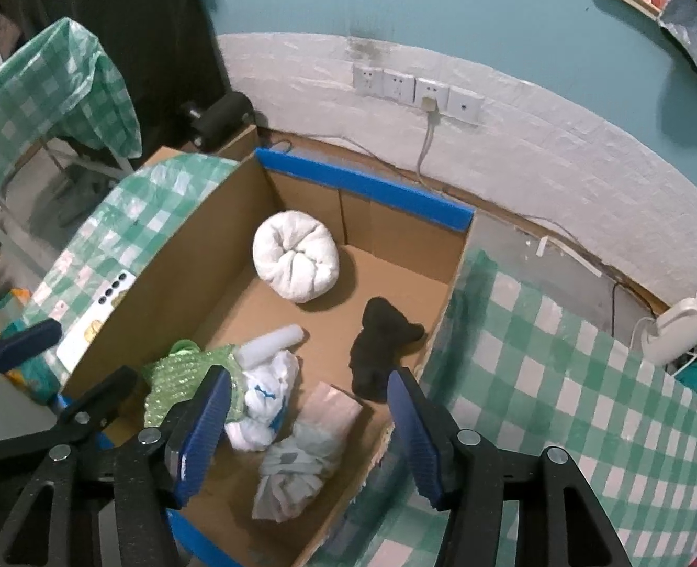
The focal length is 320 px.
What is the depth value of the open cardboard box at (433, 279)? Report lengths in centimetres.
33.1
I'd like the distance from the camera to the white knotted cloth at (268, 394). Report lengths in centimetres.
24.8
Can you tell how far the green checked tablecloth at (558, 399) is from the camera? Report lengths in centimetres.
26.8
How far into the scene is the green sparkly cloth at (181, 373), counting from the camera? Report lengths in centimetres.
25.4
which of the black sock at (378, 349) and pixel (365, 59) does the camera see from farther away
pixel (365, 59)
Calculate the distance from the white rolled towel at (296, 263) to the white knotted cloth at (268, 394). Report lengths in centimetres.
11.9
